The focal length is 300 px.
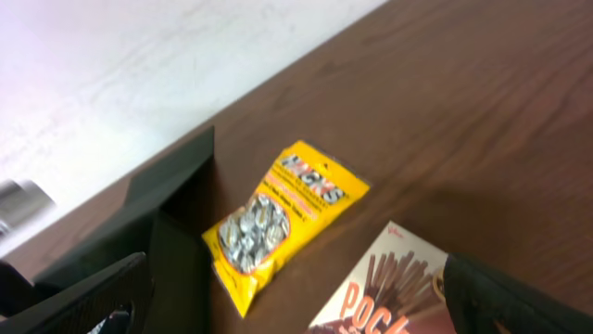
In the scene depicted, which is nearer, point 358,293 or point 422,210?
point 358,293

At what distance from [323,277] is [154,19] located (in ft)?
1.481

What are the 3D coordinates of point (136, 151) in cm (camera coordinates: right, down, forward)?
(-31.1, -2.7, 59.3)

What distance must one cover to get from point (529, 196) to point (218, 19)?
0.466 m

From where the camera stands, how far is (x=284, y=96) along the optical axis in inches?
18.72

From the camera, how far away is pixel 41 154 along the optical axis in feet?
1.859

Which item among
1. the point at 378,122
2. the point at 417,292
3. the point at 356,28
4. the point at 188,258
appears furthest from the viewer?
the point at 356,28

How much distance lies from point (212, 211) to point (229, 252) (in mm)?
106

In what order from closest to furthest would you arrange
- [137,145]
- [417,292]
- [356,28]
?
[417,292] < [356,28] < [137,145]

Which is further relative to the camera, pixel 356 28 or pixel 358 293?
pixel 356 28

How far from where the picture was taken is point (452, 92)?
31.2cm

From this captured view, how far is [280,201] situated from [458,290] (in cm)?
23.0

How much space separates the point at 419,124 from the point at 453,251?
13.7 cm

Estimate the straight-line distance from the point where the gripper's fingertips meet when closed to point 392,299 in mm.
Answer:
138

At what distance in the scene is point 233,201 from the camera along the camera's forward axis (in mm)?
385

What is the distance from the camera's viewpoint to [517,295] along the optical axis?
0.222 feet

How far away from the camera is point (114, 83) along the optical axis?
1.677 feet

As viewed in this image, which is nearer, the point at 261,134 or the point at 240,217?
the point at 240,217

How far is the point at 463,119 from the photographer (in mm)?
286

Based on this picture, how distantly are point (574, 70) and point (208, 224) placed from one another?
406 millimetres

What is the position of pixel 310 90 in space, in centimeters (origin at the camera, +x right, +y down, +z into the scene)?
(2.5, -11.1, 44.7)

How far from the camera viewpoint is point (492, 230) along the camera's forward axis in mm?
218

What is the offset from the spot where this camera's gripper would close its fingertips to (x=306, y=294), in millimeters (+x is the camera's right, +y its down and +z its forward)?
(11, 77, 166)

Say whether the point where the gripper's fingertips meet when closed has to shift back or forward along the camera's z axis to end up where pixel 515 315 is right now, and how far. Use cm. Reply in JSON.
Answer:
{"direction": "back", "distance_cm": 3.0}

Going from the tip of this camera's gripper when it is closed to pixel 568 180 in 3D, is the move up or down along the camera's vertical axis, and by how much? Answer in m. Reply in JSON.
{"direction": "up", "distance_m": 0.024}

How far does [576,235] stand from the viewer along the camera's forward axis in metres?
0.192

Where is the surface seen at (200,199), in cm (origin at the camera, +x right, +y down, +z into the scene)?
(-13.1, 4.7, 42.4)
